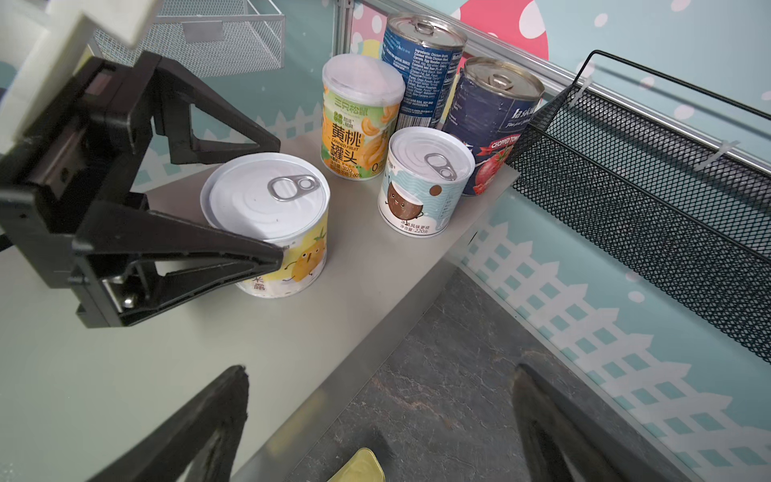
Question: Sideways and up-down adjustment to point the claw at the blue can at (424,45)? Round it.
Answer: 0.05m to the right, then 0.12m up

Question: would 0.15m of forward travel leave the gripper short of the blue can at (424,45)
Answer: yes

